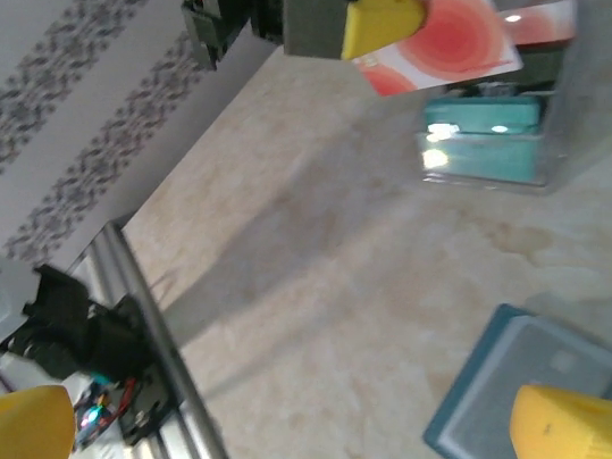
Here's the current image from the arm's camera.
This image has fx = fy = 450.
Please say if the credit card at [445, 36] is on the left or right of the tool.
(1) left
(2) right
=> (2) right
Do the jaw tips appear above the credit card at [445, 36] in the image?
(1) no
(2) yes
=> (1) no
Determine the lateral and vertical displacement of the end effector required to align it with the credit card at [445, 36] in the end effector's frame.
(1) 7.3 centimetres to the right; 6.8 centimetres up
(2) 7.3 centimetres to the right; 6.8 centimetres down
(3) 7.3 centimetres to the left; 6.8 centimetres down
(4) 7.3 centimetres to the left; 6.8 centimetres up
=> (1) 7.3 centimetres to the right; 6.8 centimetres up
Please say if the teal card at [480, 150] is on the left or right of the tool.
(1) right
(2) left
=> (1) right
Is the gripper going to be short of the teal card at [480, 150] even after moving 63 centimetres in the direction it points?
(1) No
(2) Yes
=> (1) No
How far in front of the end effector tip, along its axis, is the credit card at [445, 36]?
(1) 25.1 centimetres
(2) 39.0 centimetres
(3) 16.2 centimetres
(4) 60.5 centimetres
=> (3) 16.2 centimetres
